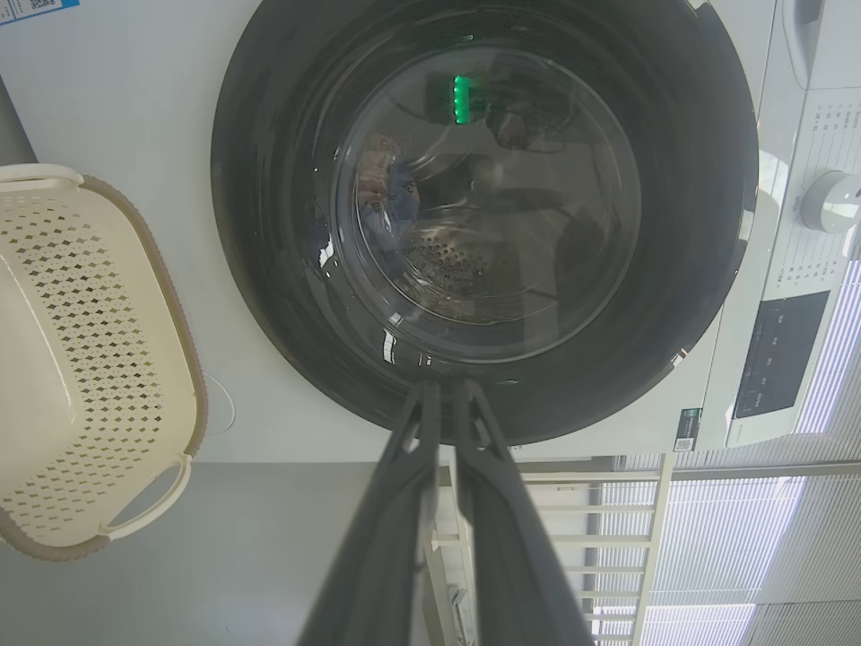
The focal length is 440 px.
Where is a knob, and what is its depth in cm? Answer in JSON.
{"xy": [835, 203], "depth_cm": 38.8}
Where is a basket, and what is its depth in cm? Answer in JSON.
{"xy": [46, 402], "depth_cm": 44.5}
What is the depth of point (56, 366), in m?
0.459
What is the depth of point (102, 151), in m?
0.411
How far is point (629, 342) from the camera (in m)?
0.439
